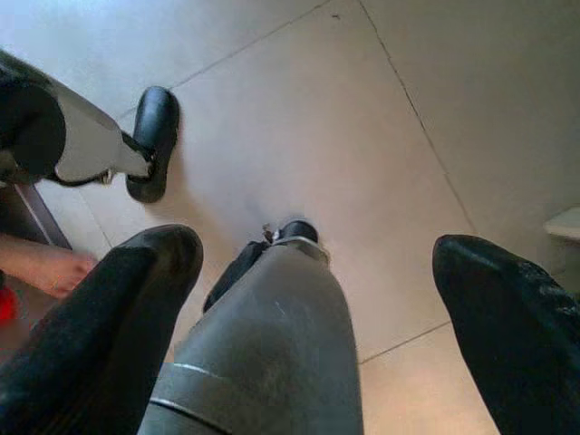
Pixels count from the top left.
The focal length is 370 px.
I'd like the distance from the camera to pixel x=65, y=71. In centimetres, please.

Around 61 centimetres

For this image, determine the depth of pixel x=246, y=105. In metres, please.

Around 0.60 metres

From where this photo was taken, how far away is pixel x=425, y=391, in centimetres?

Around 65 centimetres

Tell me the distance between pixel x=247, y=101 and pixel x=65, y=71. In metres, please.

Around 0.31 metres

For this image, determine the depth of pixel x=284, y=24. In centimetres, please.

Around 58 centimetres

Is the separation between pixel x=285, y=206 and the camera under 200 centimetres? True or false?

True

